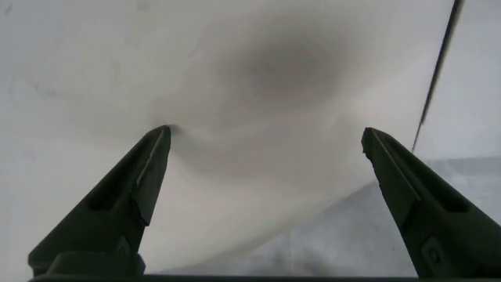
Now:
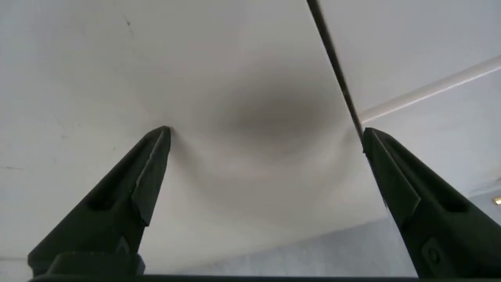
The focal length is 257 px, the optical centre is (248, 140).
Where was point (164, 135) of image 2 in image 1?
on the gripper
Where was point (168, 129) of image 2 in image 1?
on the gripper
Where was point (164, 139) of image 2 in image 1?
on the gripper
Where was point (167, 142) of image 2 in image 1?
on the gripper
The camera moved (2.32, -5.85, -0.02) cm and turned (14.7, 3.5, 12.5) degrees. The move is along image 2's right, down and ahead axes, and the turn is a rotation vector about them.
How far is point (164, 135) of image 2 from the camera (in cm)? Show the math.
Same point in image 1: it moves with the camera, so can't triangulate
Estimated depth ≈ 14.1 cm
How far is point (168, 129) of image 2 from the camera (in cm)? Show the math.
Same point in image 1: it moves with the camera, so can't triangulate
Estimated depth ≈ 15.4 cm
